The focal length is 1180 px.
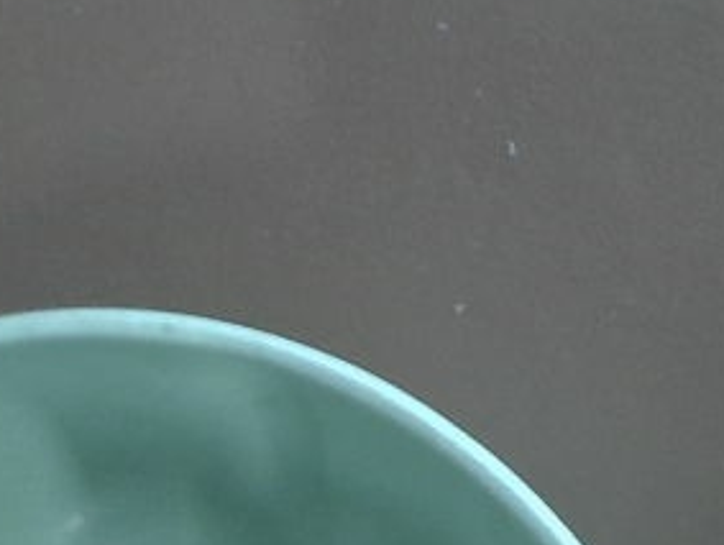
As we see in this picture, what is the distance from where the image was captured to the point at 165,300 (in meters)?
0.191

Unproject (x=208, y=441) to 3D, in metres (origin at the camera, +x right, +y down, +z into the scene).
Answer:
(-0.021, 0.024, 0.171)

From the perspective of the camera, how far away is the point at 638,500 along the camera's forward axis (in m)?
0.175

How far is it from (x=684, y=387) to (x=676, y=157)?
0.035 metres

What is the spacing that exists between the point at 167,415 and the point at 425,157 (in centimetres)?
5.5

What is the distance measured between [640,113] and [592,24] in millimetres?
16

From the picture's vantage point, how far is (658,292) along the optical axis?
0.175 metres

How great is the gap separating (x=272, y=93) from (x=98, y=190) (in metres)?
0.032

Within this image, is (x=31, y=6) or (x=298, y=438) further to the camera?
(x=31, y=6)

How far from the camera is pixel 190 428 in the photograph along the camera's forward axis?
16.9cm

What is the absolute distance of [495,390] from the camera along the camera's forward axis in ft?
0.590

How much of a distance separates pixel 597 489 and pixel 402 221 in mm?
51

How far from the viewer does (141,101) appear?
193 mm

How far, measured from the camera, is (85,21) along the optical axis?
0.640ft

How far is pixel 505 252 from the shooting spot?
7.10 inches

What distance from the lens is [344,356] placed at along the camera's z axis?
0.607 feet

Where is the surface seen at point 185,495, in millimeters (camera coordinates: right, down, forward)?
(-26, 33, 177)

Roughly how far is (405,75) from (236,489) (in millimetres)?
68

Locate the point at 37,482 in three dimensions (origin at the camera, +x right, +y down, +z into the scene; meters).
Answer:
(-0.044, 0.029, 0.169)
